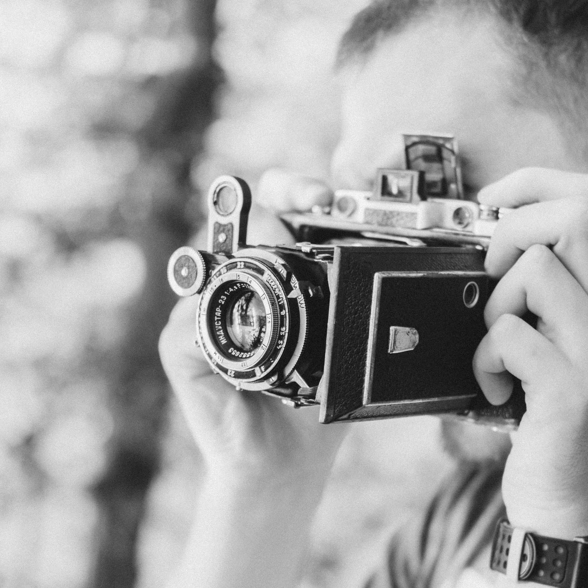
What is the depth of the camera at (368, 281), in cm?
78.7
